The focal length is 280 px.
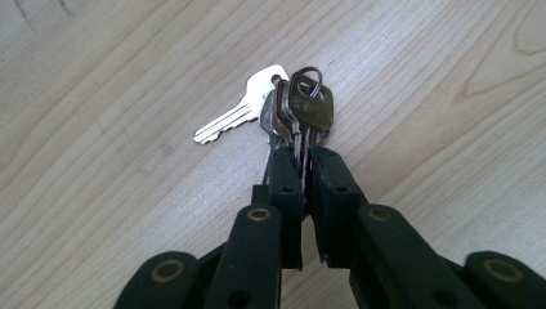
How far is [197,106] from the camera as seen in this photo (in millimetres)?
132

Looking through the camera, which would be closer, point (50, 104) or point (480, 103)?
point (480, 103)

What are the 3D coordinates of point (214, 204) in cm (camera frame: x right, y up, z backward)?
(-2.7, -2.2, -12.7)

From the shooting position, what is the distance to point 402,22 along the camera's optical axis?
0.123 meters

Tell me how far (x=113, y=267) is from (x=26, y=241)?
5.0 centimetres

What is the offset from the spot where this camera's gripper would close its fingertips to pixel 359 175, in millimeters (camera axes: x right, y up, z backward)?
(27, -2, -6)

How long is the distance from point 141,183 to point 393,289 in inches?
4.66

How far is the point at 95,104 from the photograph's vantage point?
0.140 m

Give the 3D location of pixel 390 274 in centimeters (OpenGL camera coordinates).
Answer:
(2.2, -2.3, -5.3)

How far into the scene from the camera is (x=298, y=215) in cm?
7.8

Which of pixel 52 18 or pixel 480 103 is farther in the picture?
pixel 52 18

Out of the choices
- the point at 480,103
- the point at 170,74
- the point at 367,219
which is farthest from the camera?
the point at 170,74

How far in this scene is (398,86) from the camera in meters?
0.121

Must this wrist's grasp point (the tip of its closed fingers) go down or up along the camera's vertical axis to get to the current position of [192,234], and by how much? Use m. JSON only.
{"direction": "down", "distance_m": 0.029}

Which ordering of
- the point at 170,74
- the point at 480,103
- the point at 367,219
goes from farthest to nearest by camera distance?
the point at 170,74 > the point at 480,103 > the point at 367,219

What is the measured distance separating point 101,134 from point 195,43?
2.56 inches

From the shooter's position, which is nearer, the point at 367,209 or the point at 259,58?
the point at 367,209

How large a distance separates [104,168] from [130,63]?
0.175 ft

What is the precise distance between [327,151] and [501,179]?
7.6 cm

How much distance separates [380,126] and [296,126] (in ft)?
0.150

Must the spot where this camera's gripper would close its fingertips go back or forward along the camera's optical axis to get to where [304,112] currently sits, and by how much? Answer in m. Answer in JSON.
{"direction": "back", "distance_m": 0.019}

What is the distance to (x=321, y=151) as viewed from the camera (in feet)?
0.316

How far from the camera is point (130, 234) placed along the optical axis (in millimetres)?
131

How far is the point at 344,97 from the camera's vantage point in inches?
4.86

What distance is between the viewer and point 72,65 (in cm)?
14.4

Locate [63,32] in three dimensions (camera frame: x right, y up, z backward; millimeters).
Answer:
(-111, 64, -146)

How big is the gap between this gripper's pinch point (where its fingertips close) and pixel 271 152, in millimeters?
13
